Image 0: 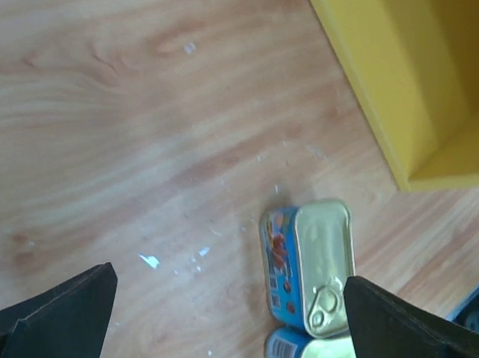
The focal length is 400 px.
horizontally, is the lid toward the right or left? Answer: right
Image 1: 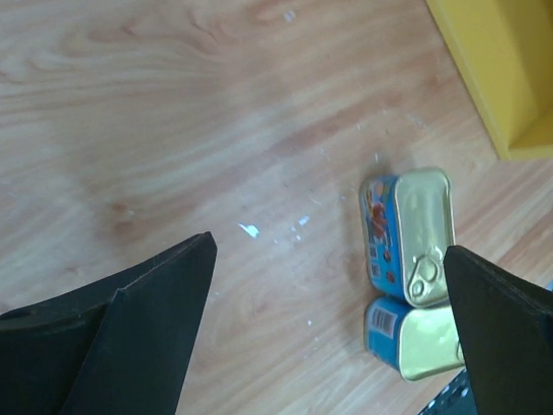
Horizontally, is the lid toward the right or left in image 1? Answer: right
